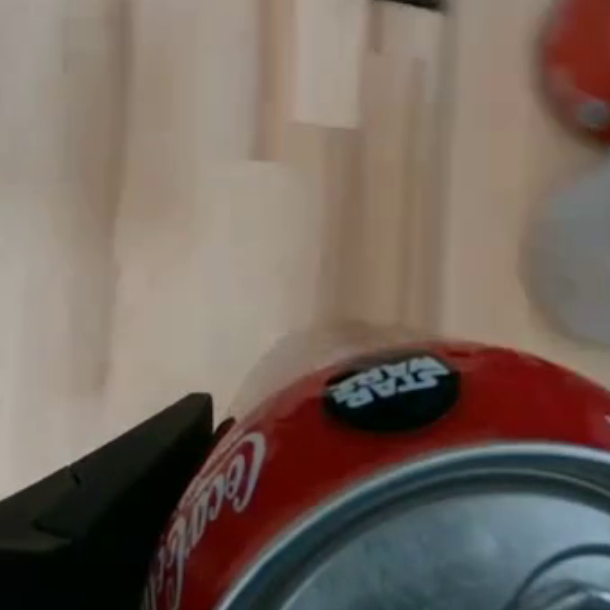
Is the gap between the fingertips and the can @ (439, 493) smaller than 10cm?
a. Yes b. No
a
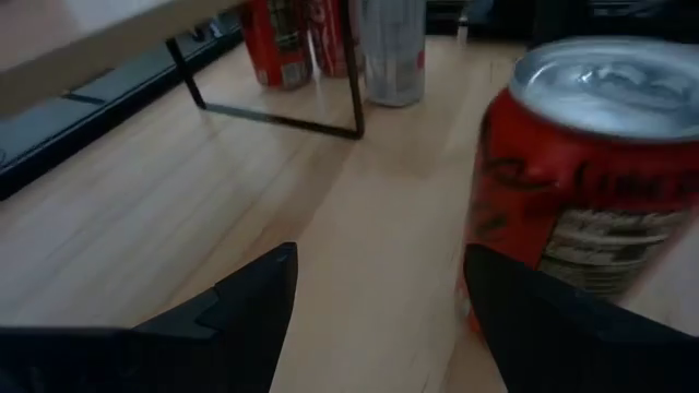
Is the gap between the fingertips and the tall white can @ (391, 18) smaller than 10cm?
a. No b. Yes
a
